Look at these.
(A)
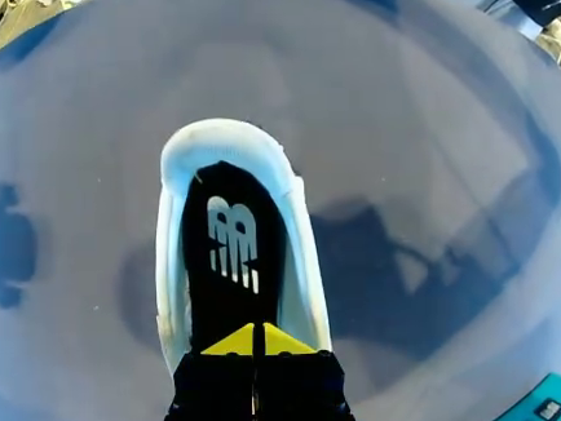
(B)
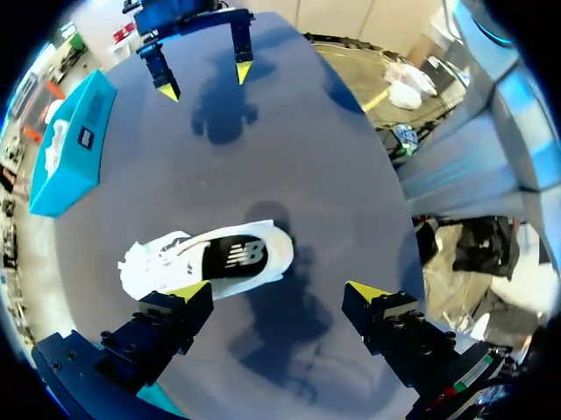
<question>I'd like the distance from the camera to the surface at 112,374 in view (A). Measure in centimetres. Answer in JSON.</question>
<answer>{"answer_cm": 17.8}</answer>
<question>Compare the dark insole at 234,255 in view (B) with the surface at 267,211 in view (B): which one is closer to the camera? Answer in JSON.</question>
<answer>{"answer": "dark insole at 234,255 in view (B)"}</answer>
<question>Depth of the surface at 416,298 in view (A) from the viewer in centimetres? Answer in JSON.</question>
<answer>{"answer_cm": 21.3}</answer>
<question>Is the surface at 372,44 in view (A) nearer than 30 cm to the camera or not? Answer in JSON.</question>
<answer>{"answer": true}</answer>
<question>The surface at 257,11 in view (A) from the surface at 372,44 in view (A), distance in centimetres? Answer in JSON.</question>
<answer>{"answer_cm": 11.8}</answer>
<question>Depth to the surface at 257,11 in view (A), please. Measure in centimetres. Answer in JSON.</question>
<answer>{"answer_cm": 21.8}</answer>
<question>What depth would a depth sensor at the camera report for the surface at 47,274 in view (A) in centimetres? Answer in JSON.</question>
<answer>{"answer_cm": 17.7}</answer>
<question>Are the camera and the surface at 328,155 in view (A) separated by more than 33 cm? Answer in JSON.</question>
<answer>{"answer": false}</answer>
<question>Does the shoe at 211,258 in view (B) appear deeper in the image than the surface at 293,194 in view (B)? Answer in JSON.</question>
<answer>{"answer": false}</answer>
